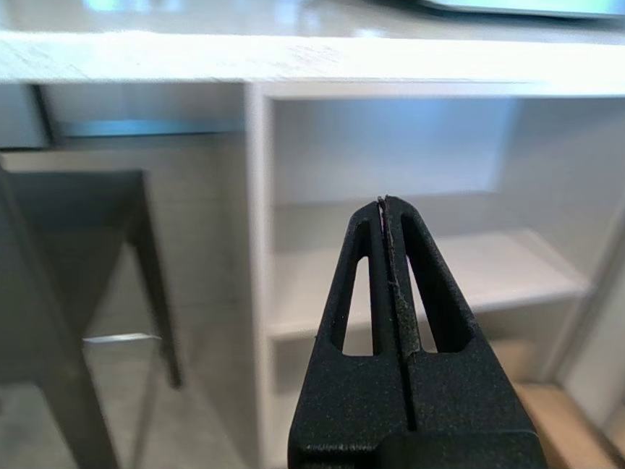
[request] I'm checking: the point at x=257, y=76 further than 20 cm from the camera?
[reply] Yes.
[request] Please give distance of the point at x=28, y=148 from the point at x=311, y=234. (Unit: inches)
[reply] ~74 in.
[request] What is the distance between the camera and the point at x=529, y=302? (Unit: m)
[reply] ~0.76 m.
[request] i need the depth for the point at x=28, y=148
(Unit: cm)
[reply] ~219 cm.
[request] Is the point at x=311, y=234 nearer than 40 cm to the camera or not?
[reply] No.
